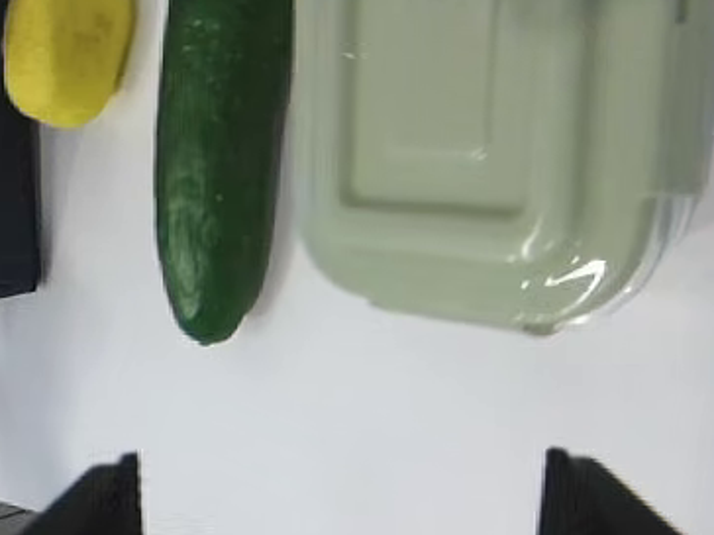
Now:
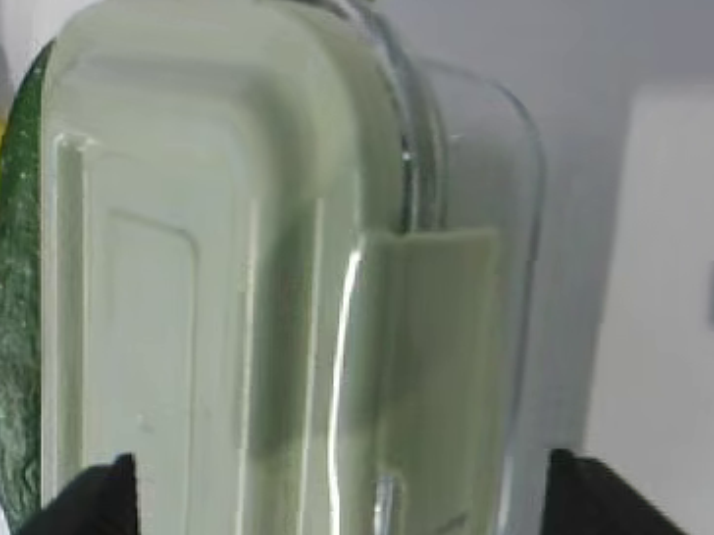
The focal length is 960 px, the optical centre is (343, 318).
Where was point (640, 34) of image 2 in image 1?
out of view
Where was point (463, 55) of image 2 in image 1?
out of view
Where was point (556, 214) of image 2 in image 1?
out of view
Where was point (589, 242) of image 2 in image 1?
out of view
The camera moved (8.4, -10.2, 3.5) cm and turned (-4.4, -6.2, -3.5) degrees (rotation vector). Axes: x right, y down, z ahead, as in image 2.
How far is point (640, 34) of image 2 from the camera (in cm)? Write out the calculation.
Match in image 1: out of view, so can't triangulate
Estimated depth ≈ 15.3 cm
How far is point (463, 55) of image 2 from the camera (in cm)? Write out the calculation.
Match in image 1: out of view, so can't triangulate
Estimated depth ≈ 18.1 cm
